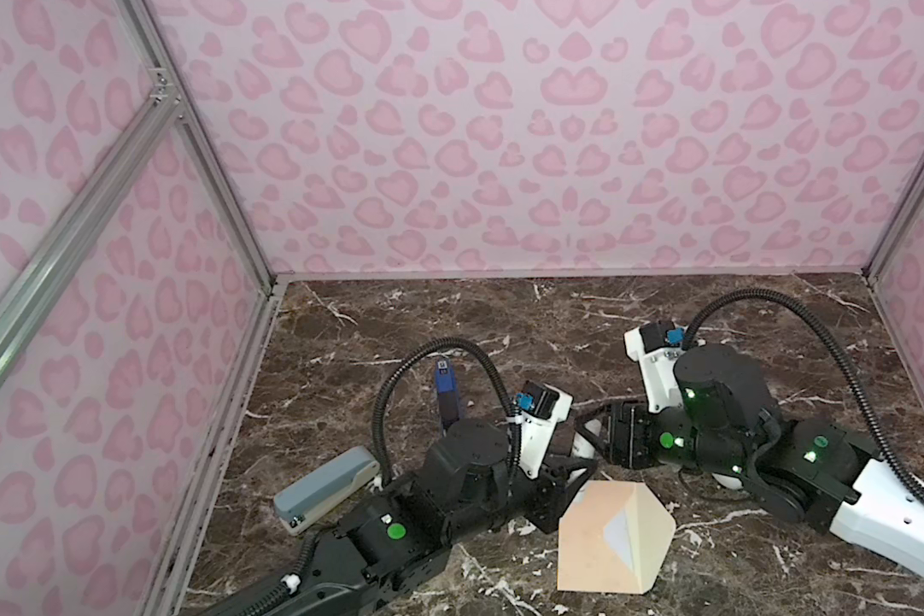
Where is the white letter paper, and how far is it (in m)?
(615, 531), 0.911 m
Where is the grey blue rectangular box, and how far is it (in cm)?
(295, 507), 87.6 cm
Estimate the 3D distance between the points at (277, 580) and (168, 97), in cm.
75.7
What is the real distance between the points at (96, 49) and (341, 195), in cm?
40.0
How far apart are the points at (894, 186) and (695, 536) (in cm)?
71.5
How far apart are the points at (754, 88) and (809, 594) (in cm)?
73.7
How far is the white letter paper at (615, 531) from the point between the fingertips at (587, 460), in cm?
23.2
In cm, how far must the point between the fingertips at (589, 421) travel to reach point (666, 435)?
12.5
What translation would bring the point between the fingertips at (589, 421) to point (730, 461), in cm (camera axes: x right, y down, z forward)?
11.2, 1.3, -15.7
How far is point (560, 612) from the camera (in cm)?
84.0
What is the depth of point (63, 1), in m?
0.764
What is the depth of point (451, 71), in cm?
96.6
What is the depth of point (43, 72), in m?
0.729
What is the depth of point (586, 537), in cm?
90.5
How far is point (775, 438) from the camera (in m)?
0.538
